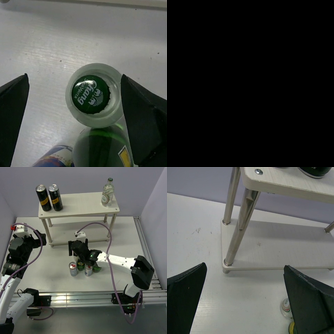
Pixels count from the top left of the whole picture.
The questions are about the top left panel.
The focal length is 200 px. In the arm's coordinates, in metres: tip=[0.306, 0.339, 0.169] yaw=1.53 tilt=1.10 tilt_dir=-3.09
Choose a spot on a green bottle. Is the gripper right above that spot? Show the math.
Green bottle: pixel (99, 153)
Spot straight below the gripper: (73, 81)
Error right in the image ~ 0.015 m
Error up in the image ~ -0.058 m
Image right, in the arm's axes = (cos(yaw), sin(yaw)) = (cos(1.53), sin(1.53)) = (0.041, 0.999)
Image up, in the arm's axes = (-sin(yaw), cos(yaw)) = (-0.999, 0.041)
Move = error right * image right + error up * image up = 0.015 * (0.041, 0.999) + (-0.058) * (-0.999, 0.041) = (0.059, 0.013) m
Goal = tip + move = (0.306, 0.339) + (0.059, 0.013) = (0.365, 0.352) m
Length of the move = sqrt(0.059**2 + 0.013**2) = 0.060 m
Lined up (within 0.02 m)? 0.060 >= 0.02, so no
